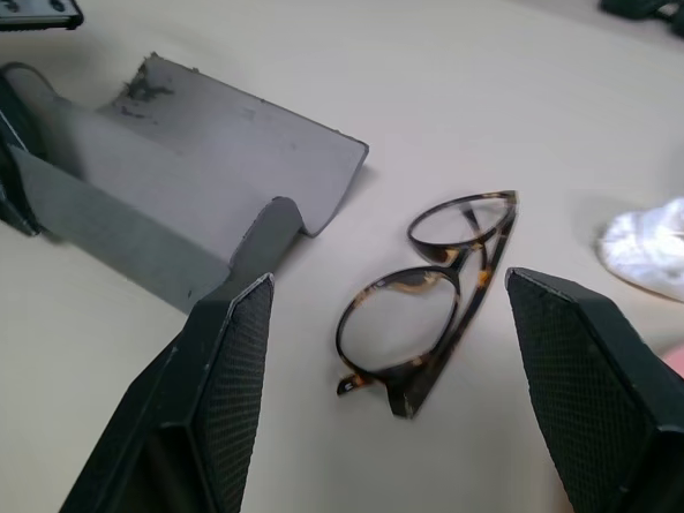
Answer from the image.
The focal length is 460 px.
Operator: the depth at the surface at (551, 420) (metres)? Answer in a sentence.
Robot: The camera is 0.080 m from the surface at (551, 420).
Operator: Camera-to-surface at (253, 113) range (metres)? Tell me briefly.
Robot: Looks like 0.239 m.
Operator: Estimate the true distance between the surface at (411, 409) and the surface at (553, 338). Give it in metres. Tell me briefly.
Robot: About 0.091 m.
Operator: 0.066 m: is the surface at (411, 409) farther than that from the camera?
Robot: Yes
Operator: Estimate how far the surface at (419, 416) lies from the surface at (253, 113) in the physical scene. Give it in metres. Tell me briefly.
Robot: Around 0.170 m.
Operator: How far is the surface at (419, 416) from me, looking through this camera (metres)? Tell me briefly.
Robot: 0.159 m or so.
Operator: Between the surface at (553, 338) and the surface at (643, 14), which is nearer the lens? Answer in a sentence.
Robot: The surface at (553, 338) is nearer.
